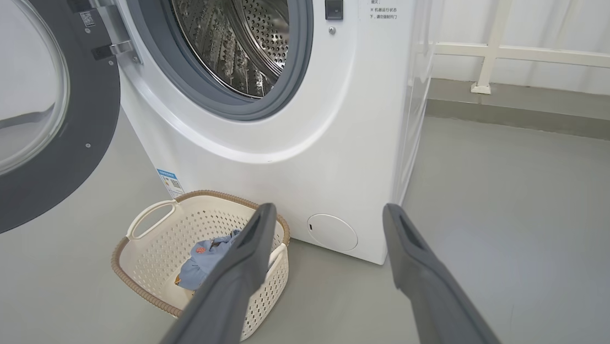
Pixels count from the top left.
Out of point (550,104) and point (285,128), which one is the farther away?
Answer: Point (550,104).
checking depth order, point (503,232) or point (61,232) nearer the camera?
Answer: Point (503,232).
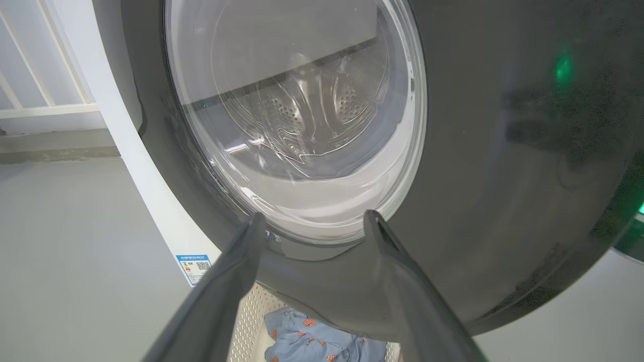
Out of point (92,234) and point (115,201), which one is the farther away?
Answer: Point (115,201).
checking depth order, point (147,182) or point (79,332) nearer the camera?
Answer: Point (147,182).
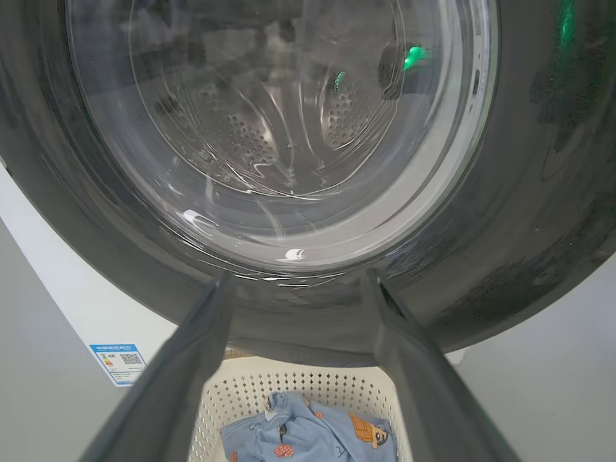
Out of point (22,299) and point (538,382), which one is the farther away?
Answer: Point (22,299).
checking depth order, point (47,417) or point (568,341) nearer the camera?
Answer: Point (47,417).
